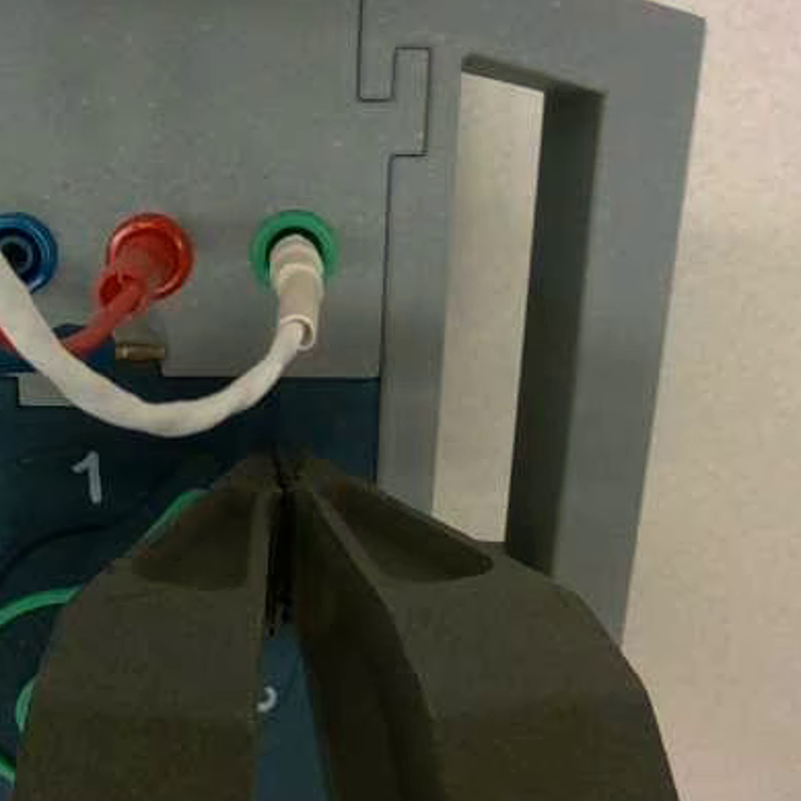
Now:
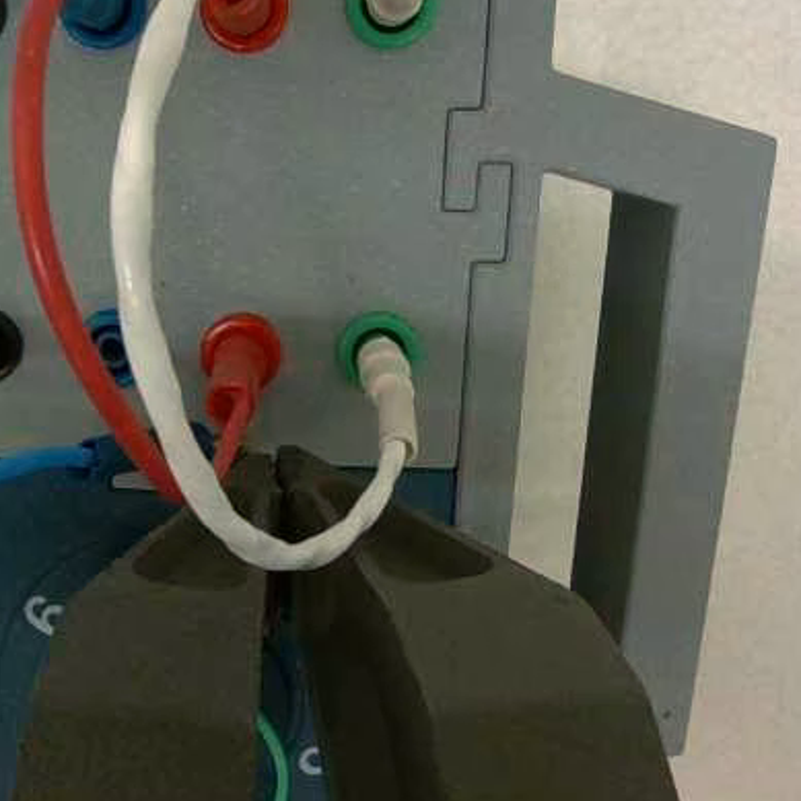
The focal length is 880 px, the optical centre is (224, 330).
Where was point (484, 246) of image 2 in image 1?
[403, 138]
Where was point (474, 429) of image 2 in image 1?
[396, 335]
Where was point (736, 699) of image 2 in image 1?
[684, 632]
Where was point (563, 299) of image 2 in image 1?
[505, 225]
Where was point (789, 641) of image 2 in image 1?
[736, 572]
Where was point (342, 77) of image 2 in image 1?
out of view
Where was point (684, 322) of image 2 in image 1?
[612, 217]
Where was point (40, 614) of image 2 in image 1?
out of view
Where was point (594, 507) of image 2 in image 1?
[527, 423]
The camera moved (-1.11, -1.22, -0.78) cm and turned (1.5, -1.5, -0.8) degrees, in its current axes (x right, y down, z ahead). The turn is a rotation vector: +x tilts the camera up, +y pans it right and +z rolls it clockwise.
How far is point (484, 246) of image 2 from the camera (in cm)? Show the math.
In image 1: (403, 138)
Lens distortion: small
With the camera's turn undone = (403, 138) rotated by (-1.5, 1.5, 0.8) degrees = (429, 164)
Disparity in y = 164 - 246 = -82 px
Pixels from centre = 164 - 330 = -166 px
Depth = (focal length × move down - pixels from centre × move ahead) / disparity = (880 × (-1.22) - (-166) × (-0.78)) / (-82) = (-1073.6 - 129.48) / (-82) = -1203.08 / (-82) = 14.7 cm
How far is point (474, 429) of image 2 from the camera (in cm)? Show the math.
In image 1: (396, 335)
Lens distortion: small
With the camera's turn undone = (396, 335) rotated by (-1.5, 1.5, 0.8) degrees = (420, 361)
Disparity in y = 361 - 429 = -68 px
Pixels from centre = 361 - 330 = 31 px
Depth = (focal length × move down - pixels from centre × move ahead) / disparity = (880 × (-1.22) - 31 × (-0.78)) / (-68) = (-1073.6 - (-24.18)) / (-68) = -1049.42 / (-68) = 15.4 cm
